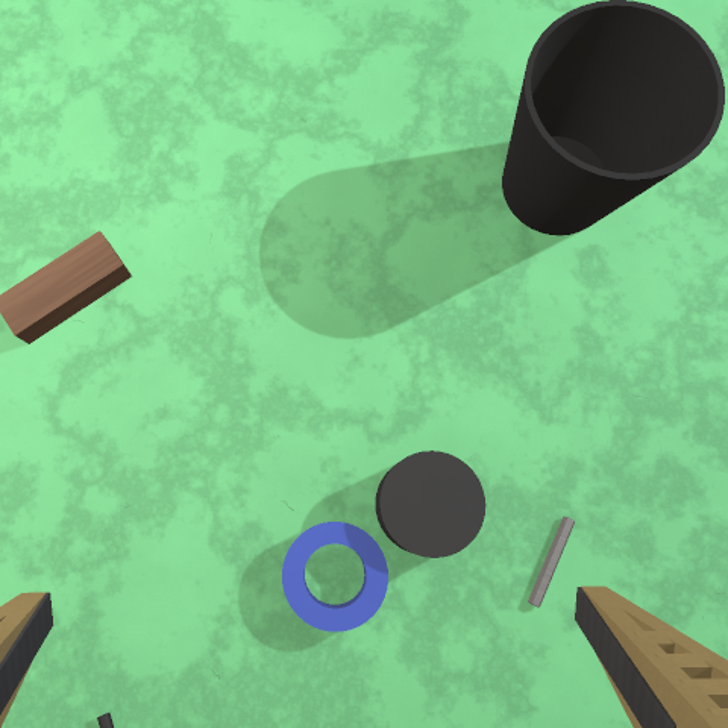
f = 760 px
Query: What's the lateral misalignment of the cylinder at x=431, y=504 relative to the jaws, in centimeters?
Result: 6.1 centimeters right
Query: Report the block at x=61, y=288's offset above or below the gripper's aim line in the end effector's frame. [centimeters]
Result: 1.4 centimeters up
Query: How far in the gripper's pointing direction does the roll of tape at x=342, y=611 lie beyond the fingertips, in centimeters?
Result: Around 23.2 centimeters
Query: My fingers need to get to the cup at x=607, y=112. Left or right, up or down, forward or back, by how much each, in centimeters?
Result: 16.4 centimeters right, 10.9 centimeters up, 32.6 centimeters forward
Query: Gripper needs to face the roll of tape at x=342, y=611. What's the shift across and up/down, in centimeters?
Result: 1.6 centimeters right, 14.0 centimeters down
